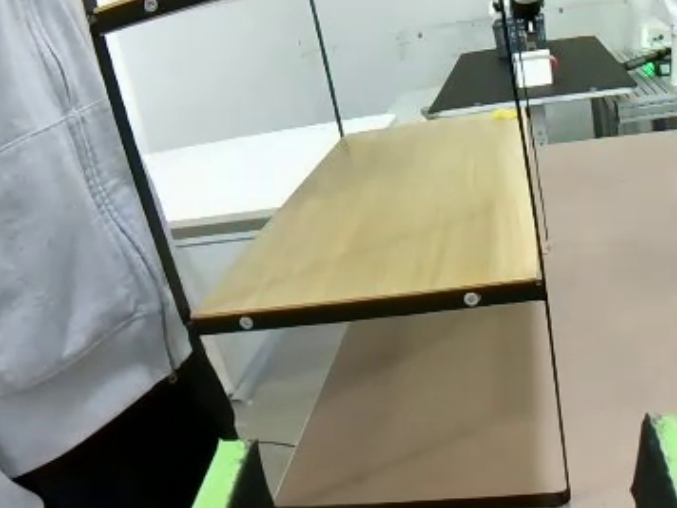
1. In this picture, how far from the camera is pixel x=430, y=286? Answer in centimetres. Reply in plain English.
Seen from the camera, pixel x=430, y=286 lies at a depth of 35.5 cm.
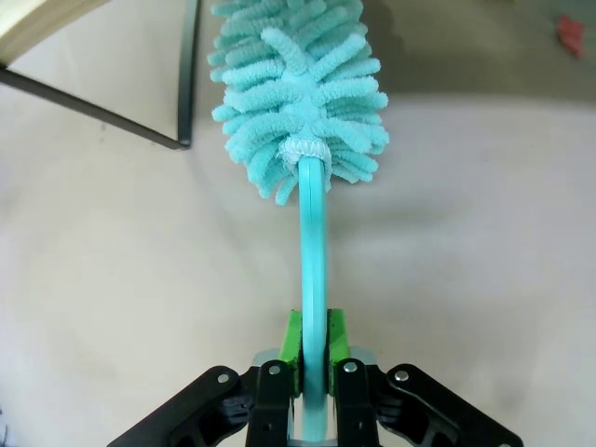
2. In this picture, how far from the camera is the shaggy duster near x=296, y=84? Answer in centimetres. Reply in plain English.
Seen from the camera, the shaggy duster near x=296, y=84 lies at a depth of 12.3 cm.
